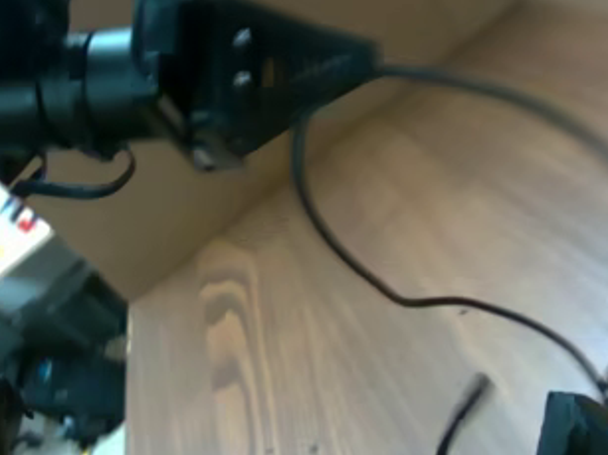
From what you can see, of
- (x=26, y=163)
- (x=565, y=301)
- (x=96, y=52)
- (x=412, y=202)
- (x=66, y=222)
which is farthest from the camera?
(x=66, y=222)

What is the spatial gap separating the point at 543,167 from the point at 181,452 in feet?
1.65

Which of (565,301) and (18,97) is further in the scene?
(565,301)

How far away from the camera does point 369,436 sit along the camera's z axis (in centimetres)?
58.3

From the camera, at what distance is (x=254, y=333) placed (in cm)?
79.4

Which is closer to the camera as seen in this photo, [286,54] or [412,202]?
[286,54]

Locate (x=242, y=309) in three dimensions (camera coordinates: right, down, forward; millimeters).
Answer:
(-81, 107, 848)

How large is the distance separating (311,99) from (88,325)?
8.282 ft

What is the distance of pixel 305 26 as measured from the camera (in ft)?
0.95

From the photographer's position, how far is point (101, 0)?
31.91 inches

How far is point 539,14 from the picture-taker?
2.921ft

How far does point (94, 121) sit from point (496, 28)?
791 millimetres

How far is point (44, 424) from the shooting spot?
271.1cm

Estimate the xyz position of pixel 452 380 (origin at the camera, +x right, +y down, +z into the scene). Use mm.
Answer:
(128, 132, 569)

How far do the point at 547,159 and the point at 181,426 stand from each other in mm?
510

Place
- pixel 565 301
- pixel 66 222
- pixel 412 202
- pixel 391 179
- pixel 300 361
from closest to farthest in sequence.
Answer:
pixel 565 301 → pixel 300 361 → pixel 412 202 → pixel 391 179 → pixel 66 222

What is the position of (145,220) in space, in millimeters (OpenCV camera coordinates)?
(-248, -12, 999)

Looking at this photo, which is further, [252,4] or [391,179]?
[391,179]

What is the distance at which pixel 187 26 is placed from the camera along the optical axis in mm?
277

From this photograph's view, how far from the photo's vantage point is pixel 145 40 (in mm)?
268

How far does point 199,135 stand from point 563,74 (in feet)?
2.01

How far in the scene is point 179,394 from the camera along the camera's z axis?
0.81 m

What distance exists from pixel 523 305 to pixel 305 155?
1.681ft
